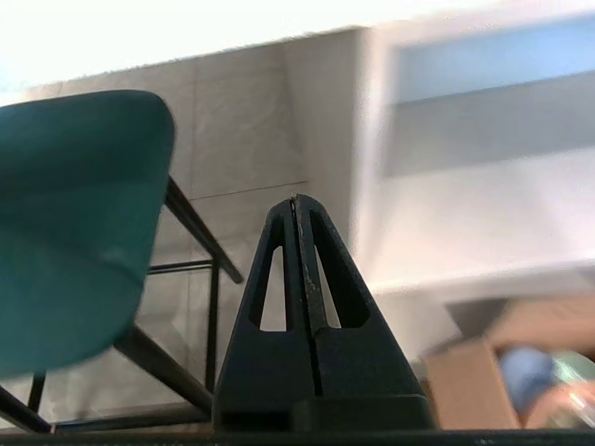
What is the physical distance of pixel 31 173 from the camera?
0.451 m

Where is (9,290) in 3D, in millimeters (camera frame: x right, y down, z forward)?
(-205, 48, 267)

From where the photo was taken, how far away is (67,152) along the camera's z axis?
1.538ft

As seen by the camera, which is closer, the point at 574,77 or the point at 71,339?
the point at 71,339

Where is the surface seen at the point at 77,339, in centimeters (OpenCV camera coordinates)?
(-20.7, 11.0, 35.9)

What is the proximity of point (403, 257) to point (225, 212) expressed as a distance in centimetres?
72.9

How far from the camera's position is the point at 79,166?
0.449 m

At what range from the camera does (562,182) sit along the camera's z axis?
563 millimetres

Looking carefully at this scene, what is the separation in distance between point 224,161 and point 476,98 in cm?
79.9

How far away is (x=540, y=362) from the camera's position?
691 mm

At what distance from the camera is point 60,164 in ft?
1.493

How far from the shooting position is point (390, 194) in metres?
0.574

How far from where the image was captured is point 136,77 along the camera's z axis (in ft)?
5.220

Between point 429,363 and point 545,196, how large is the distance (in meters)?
0.353

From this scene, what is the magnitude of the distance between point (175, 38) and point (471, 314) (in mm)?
775

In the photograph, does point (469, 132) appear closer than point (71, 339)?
No

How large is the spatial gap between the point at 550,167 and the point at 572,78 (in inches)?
8.02

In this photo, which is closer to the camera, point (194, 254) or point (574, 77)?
point (574, 77)

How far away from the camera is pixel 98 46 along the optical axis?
201 mm

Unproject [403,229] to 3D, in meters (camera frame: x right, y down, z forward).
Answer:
(0.138, 0.009, 0.540)

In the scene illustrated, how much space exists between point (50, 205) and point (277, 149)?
0.918m

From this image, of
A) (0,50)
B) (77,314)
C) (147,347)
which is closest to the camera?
(0,50)

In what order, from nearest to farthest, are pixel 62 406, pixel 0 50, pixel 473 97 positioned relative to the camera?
pixel 0 50 < pixel 473 97 < pixel 62 406
